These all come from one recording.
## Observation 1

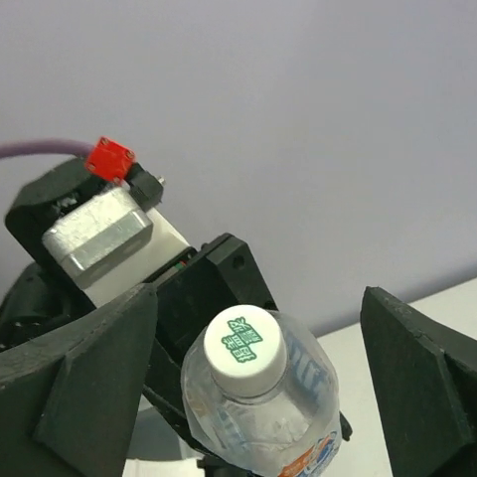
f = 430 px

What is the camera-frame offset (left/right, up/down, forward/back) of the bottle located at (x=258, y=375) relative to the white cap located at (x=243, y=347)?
0.006 metres right / 0.009 metres down / 0.005 metres back
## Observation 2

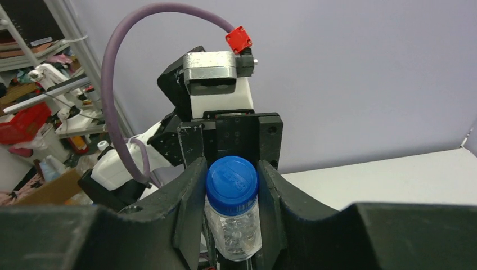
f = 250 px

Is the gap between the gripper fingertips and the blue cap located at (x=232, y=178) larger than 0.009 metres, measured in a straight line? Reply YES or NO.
YES
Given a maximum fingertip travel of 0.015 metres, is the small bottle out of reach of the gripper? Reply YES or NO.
YES
